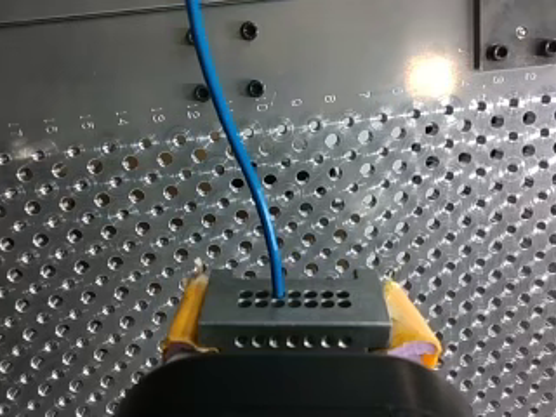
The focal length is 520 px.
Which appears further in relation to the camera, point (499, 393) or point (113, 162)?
point (499, 393)

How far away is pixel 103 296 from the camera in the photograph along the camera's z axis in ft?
1.07

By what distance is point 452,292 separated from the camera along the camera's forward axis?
34.4 centimetres

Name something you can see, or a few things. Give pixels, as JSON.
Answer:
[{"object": "grey connector", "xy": [294, 306]}]

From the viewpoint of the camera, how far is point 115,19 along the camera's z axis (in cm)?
28.9

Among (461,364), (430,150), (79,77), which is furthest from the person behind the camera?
(461,364)

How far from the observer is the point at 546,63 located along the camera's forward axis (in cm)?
30.4

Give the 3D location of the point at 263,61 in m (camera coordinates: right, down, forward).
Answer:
(-0.008, -0.083, 0.299)

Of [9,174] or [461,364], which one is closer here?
[9,174]

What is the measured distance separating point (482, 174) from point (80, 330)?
270 mm

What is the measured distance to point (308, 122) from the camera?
0.31 metres

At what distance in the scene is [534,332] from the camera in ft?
1.16

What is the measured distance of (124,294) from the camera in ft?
1.09

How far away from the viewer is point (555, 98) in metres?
0.32

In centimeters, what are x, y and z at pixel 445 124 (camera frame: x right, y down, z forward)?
(10.1, -5.1, 31.5)

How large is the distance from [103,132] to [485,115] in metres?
0.23

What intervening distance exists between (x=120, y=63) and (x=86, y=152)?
5.4cm

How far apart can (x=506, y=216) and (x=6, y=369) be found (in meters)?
0.33
